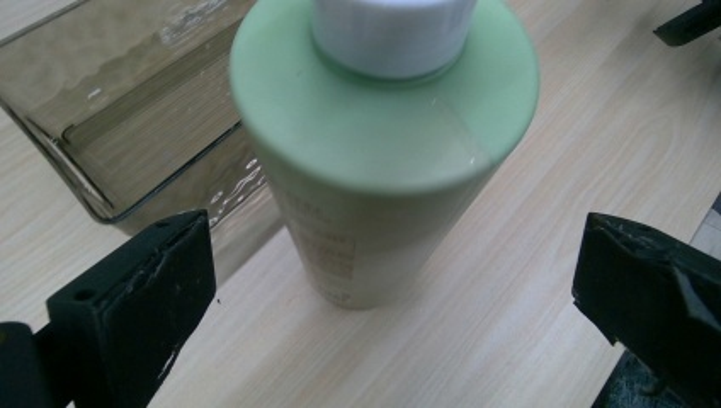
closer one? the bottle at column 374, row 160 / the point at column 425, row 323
That would be the bottle at column 374, row 160.
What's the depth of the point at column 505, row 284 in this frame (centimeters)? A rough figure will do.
Roughly 25 cm from the viewpoint.
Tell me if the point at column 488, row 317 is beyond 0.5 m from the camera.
no
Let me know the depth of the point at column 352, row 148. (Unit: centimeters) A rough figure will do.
The camera is 9 cm from the point at column 352, row 148.
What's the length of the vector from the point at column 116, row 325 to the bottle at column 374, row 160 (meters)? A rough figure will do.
approx 0.06 m
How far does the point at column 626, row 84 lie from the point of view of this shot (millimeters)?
329 mm, roughly.
